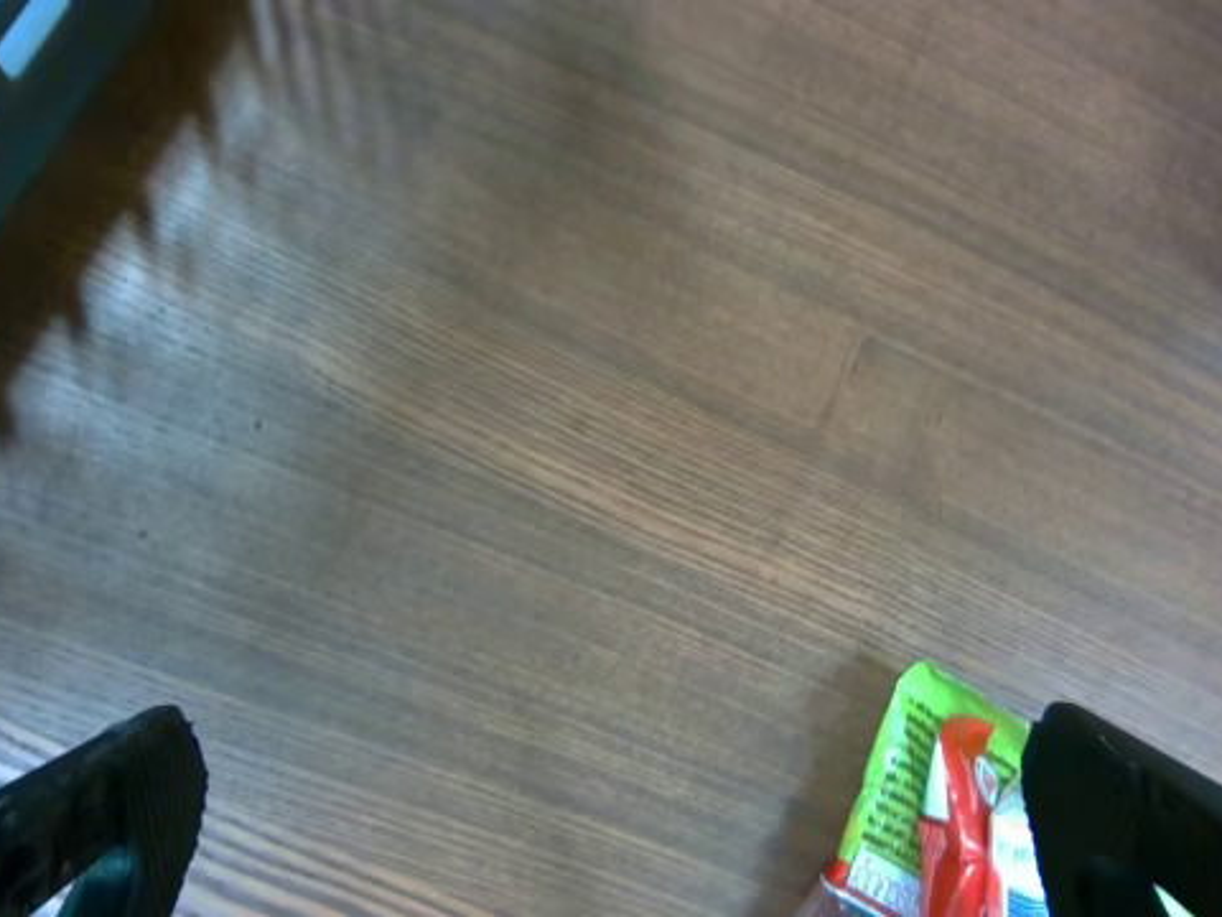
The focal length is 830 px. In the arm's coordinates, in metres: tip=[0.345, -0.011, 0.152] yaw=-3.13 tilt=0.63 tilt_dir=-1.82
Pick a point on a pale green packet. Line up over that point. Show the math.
Pale green packet: at (879, 854)
Where the gripper would land: (519, 646)
Offset right in the picture ≈ 0.108 m
Offset up in the picture ≈ -0.061 m
Picture right, in the arm's axes = (cos(yaw), sin(yaw)) = (cos(-3.13), sin(-3.13)) = (-1.000, -0.012)
Picture up, in the arm's axes = (-sin(yaw), cos(yaw)) = (0.012, -1.000)
Move = offset right × picture right + offset up × picture up = 0.108 × (-1.000, -0.012) + (-0.061) × (0.012, -1.000) = (-0.109, 0.060) m
New position = tip + move = (0.345, -0.011) + (-0.109, 0.060) = (0.236, 0.049) m
Distance to move = √((-0.109)² + 0.060²) = 0.124 m
Lined up to begin with (within 0.02 m)? 0.124 ≥ 0.02, so no
